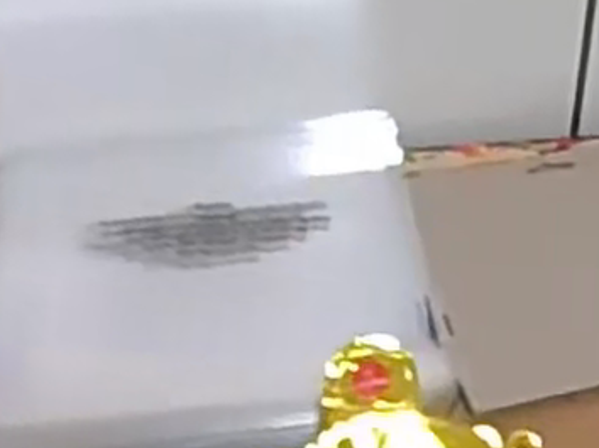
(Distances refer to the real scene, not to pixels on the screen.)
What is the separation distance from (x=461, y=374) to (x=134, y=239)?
7.19 inches

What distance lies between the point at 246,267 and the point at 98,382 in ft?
0.310

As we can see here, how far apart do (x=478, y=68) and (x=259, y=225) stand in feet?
0.515

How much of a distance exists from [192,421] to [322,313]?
0.083 m

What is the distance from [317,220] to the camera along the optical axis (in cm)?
62.4

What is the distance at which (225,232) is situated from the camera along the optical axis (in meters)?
0.620

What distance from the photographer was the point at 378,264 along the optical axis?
601mm

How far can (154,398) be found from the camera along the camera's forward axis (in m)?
0.565

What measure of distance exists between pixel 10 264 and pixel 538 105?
305 mm

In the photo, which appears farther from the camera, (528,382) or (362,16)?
(362,16)

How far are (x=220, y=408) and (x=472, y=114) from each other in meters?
0.236

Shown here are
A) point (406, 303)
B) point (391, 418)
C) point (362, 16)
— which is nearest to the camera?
point (391, 418)

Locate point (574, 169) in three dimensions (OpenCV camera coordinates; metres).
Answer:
(0.151, -0.030, 0.658)

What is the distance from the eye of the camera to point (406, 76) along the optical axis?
26.62 inches

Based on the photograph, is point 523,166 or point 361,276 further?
point 523,166

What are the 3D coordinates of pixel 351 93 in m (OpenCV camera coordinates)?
(0.029, -0.073, 0.681)

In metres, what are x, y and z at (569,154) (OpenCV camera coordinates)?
(0.154, -0.040, 0.681)

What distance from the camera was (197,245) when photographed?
0.615 meters

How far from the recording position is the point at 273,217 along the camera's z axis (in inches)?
24.63

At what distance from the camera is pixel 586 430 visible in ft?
1.760

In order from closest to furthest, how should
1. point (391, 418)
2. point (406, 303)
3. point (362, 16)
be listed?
1. point (391, 418)
2. point (406, 303)
3. point (362, 16)

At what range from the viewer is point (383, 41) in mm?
666

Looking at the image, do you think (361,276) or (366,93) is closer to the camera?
(361,276)
